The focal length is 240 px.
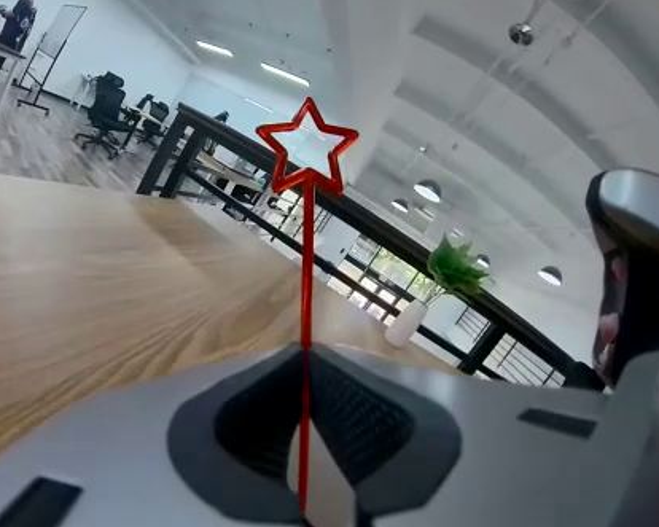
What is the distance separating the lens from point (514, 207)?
4.695m

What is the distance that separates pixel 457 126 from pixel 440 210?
9.231 feet

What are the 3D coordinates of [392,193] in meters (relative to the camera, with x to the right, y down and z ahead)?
(1.742, -1.867, 6.314)

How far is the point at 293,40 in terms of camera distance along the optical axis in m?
3.346

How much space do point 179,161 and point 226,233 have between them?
19.00 inches

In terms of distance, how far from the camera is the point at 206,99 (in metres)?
4.633

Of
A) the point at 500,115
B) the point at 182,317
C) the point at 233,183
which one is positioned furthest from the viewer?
the point at 500,115

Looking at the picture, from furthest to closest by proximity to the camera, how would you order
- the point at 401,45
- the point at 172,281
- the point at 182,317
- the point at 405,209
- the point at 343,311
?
the point at 405,209
the point at 401,45
the point at 343,311
the point at 172,281
the point at 182,317

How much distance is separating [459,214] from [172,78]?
844.5 cm

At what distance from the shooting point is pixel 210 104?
4.657m

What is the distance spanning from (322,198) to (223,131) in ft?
1.412

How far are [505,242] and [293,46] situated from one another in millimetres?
6931

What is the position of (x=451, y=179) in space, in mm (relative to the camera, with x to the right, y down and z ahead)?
(2927, -1904, 5228)

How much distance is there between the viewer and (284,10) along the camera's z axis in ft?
8.441

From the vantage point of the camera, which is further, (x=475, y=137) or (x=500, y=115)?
(x=475, y=137)

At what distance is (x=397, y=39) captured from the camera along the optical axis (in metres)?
2.058

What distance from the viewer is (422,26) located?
2079 mm

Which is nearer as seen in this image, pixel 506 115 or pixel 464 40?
pixel 464 40

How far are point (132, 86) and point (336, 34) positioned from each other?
5659 mm

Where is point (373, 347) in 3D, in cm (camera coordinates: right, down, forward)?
(9.7, 18.6, 52.7)

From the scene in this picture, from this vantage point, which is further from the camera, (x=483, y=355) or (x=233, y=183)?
(x=233, y=183)

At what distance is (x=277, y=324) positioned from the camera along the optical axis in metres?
0.373

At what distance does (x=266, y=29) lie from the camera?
3229mm
